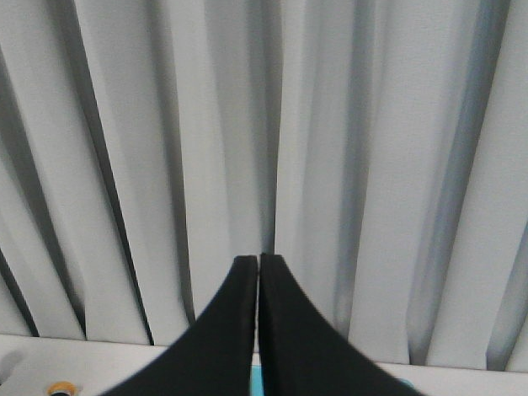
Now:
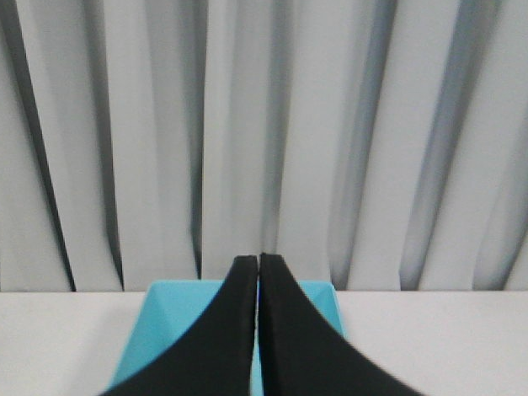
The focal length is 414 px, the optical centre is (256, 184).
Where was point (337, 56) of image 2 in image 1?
[424, 144]
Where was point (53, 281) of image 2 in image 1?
[133, 334]
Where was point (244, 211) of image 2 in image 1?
[317, 284]
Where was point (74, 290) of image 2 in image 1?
[152, 344]
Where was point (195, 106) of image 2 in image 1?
[268, 185]
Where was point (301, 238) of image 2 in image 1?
[378, 314]
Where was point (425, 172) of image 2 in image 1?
[523, 255]
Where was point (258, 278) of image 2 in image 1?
on the gripper
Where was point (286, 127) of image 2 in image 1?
[364, 205]
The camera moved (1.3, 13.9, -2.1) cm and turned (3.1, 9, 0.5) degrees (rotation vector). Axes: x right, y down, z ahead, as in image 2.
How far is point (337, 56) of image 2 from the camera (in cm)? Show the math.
In image 1: (424, 144)
Lens distortion: small
With the camera's turn undone = (424, 144) rotated by (-3.1, -9, -0.5) degrees = (352, 167)
Parallax in y = 167 - 56 = 111 px
Pixels from centre = 167 - 184 = -17 px
Depth = (focal length × move down - pixels from centre × move ahead) / parallax = (414 × 13.9 - (-17) × (-2.1)) / 111 = (5754.6 - 35.7) / 111 = 5718.9 / 111 = 51.5 cm
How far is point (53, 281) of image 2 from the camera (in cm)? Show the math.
In image 1: (133, 334)
Lens distortion: small
With the camera's turn undone = (133, 334) rotated by (-3.1, -9, -0.5) degrees = (56, 372)
Parallax in y = 372 - 281 = 91 px
Pixels from centre = 372 - 184 = 188 px
Depth = (focal length × move down - pixels from centre × move ahead) / parallax = (414 × 13.9 - 188 × (-2.1)) / 91 = (5754.6 - (-394.8)) / 91 = 6149.4 / 91 = 67.6 cm
